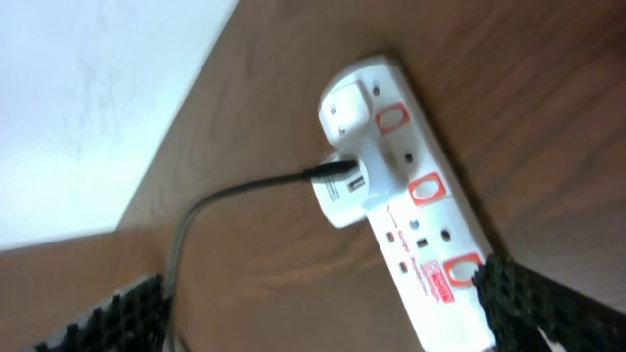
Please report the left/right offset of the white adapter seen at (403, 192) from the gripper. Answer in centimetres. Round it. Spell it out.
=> Right six centimetres.
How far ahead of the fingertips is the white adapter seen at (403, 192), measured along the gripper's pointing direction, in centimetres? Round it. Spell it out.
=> Ten centimetres.
